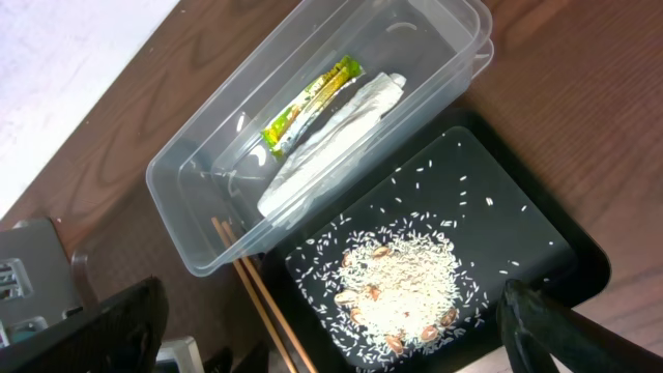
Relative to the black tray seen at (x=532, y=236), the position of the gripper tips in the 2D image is lower.
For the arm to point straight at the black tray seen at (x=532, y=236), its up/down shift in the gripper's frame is 9.6 centimeters down.
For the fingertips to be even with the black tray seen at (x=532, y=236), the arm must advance 18.3 centimeters.
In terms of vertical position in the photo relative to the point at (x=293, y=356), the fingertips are further up.
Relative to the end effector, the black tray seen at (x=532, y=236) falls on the right.
